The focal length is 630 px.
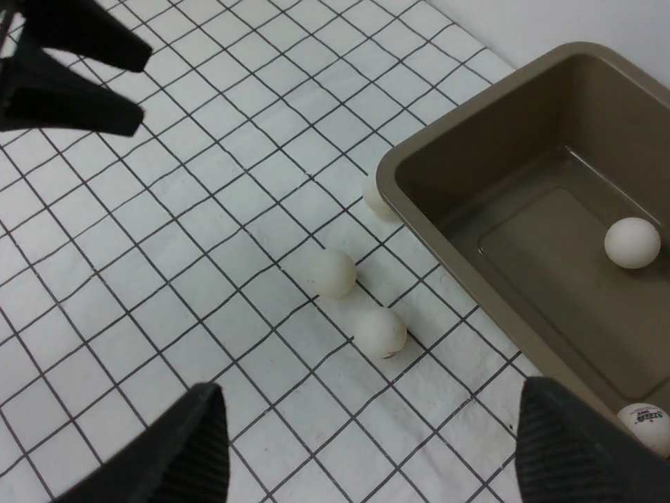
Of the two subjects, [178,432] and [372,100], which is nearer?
[178,432]

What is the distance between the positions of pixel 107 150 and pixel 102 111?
0.282 m

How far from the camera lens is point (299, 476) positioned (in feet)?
1.483

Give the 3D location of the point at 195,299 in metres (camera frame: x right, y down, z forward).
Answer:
(-0.116, 0.040, 0.531)

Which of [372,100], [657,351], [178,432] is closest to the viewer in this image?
[178,432]

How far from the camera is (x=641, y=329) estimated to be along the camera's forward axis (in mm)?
482

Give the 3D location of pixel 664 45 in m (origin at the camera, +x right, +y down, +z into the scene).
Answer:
(0.247, -0.154, 0.474)

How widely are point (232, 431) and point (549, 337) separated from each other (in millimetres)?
252

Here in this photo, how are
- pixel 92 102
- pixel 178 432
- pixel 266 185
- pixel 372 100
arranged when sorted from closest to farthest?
pixel 178 432 < pixel 92 102 < pixel 266 185 < pixel 372 100

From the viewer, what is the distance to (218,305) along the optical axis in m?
0.527

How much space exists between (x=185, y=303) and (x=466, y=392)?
0.784ft

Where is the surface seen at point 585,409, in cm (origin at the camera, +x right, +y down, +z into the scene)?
(4.0, 2.5, 10.0)

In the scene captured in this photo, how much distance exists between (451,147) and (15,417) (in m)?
0.397

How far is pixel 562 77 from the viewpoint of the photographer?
52.2cm

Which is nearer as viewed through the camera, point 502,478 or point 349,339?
point 502,478

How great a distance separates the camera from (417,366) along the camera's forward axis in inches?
19.12

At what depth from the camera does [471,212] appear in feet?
1.801

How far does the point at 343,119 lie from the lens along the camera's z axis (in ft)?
2.028

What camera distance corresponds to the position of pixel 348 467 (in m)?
0.452

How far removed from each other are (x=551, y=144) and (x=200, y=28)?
392 mm

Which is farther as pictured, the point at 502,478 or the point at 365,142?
the point at 365,142

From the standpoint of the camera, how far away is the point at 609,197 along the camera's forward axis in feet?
1.787

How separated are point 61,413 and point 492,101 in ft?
1.349
